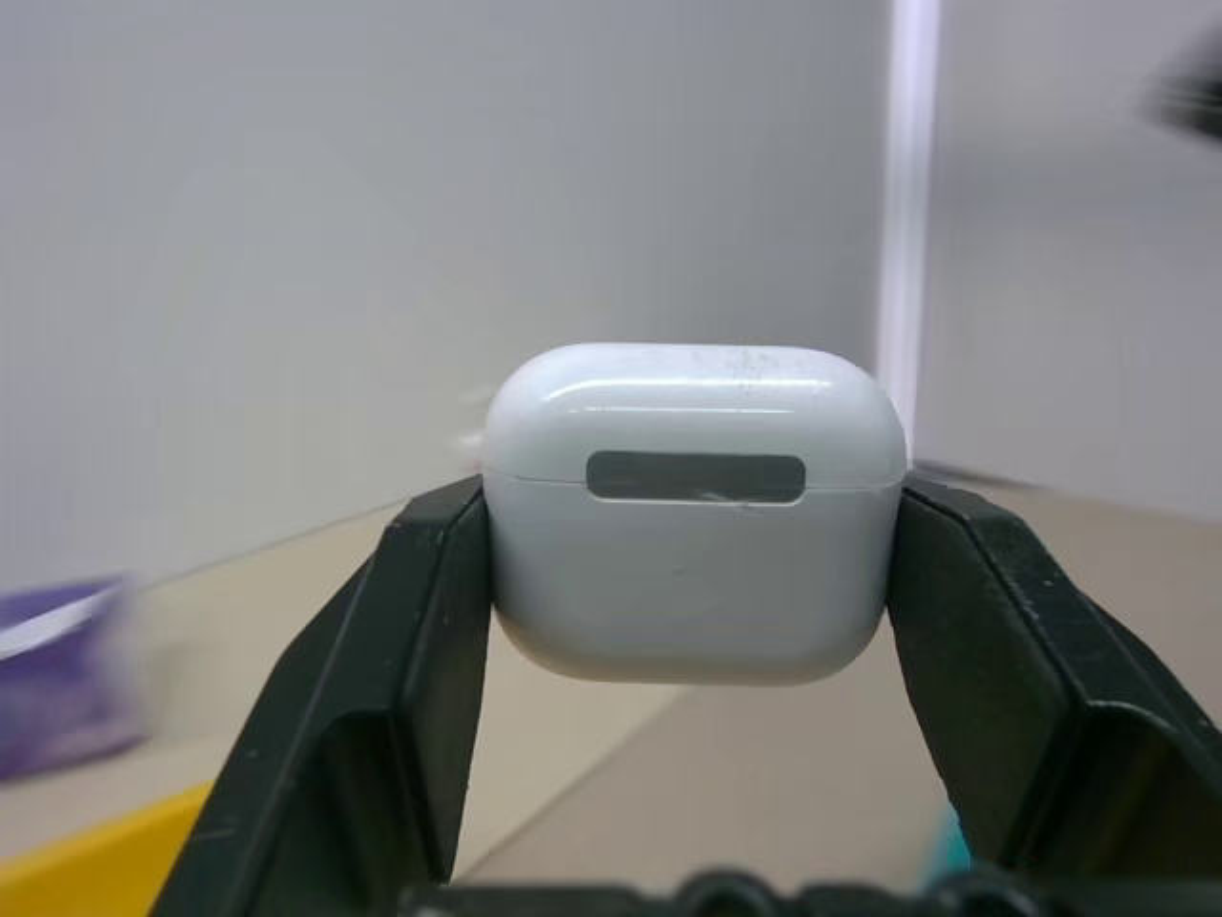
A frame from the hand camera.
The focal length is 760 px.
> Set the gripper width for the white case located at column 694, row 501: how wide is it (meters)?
0.046 m
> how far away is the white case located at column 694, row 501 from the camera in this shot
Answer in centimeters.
8.4 cm
